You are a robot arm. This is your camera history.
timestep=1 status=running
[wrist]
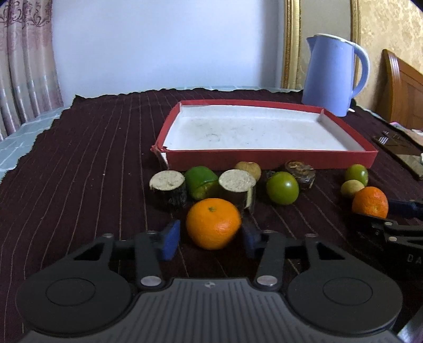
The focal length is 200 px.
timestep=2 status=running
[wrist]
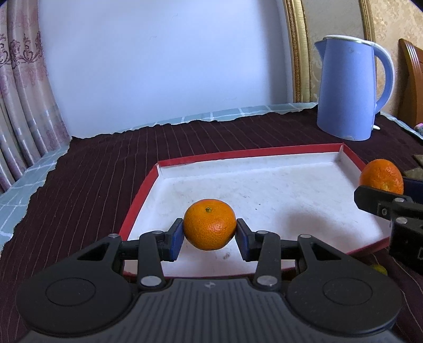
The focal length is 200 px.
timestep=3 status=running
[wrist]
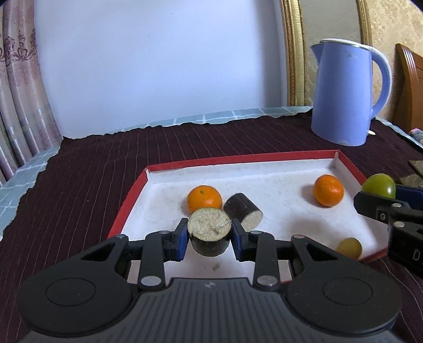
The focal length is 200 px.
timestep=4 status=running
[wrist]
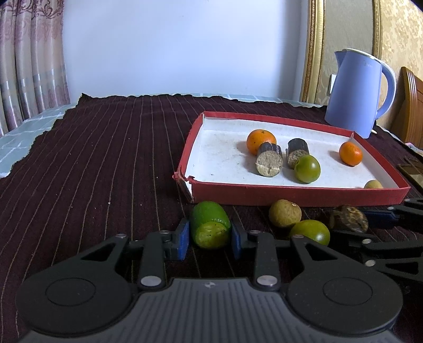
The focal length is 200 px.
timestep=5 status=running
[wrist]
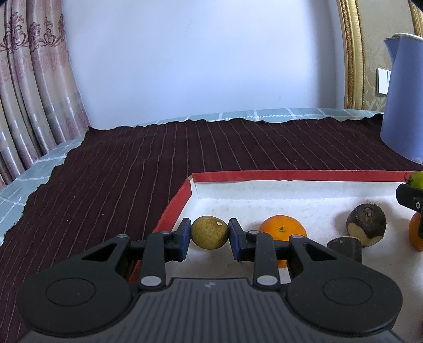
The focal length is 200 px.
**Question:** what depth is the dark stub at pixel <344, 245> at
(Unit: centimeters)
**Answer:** 11.1 centimetres

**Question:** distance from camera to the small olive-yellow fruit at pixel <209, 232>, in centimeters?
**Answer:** 13.6 centimetres

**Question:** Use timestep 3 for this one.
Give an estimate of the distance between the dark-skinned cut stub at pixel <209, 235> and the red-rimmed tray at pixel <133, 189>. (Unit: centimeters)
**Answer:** 16.6 centimetres

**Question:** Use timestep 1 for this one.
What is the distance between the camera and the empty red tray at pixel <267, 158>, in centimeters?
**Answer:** 22.3 centimetres

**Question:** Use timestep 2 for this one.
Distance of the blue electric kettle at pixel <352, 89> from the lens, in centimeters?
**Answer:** 30.8 centimetres

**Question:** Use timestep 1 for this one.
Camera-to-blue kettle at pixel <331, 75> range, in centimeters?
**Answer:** 41.1 centimetres

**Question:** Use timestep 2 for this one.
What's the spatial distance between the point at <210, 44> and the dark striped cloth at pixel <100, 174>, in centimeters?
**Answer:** 65.3 centimetres

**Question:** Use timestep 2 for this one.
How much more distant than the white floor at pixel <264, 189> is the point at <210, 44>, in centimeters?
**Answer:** 41.3 centimetres

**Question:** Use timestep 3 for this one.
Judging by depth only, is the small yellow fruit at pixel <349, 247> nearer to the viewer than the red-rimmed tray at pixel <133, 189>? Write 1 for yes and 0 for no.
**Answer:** 1

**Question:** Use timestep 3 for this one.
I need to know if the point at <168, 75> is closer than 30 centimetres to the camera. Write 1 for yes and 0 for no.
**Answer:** 0

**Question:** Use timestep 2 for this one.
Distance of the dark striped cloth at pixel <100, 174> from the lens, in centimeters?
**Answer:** 38.6 centimetres

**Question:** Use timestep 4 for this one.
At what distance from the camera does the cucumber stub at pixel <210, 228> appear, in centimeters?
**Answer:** 13.4 centimetres

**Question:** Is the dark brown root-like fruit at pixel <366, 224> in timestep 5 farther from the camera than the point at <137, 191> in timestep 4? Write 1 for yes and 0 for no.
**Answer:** 0

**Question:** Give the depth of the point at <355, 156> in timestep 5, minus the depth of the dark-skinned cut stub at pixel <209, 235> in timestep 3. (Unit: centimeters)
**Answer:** 12.4 centimetres

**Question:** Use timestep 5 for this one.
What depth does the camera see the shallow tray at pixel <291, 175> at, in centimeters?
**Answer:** 19.0 centimetres

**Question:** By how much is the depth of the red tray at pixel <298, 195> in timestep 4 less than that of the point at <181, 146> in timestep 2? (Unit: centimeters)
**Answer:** 25.5 centimetres

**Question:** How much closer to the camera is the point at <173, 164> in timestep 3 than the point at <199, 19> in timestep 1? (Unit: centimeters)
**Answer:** 39.9 centimetres

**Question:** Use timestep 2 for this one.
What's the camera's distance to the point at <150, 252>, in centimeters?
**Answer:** 8.1 centimetres

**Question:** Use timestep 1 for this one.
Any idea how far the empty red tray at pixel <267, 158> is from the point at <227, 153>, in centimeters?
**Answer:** 4.8 centimetres

